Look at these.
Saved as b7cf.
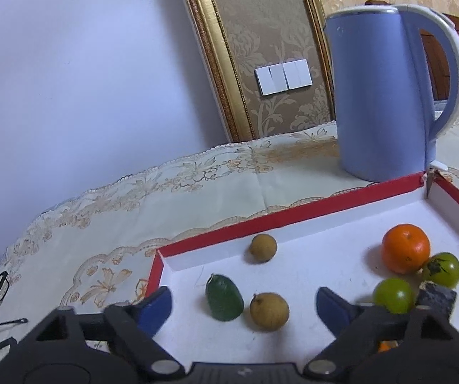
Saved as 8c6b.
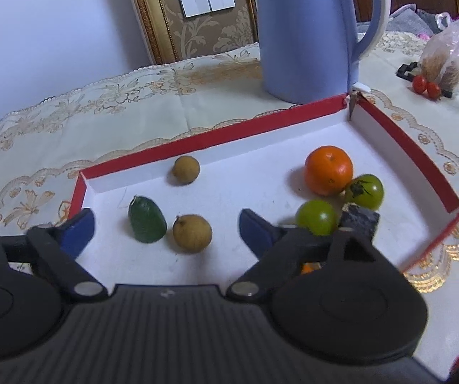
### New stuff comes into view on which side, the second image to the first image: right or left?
left

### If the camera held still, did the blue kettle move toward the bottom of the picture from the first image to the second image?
no

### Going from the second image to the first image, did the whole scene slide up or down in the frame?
down

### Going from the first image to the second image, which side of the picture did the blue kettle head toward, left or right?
left

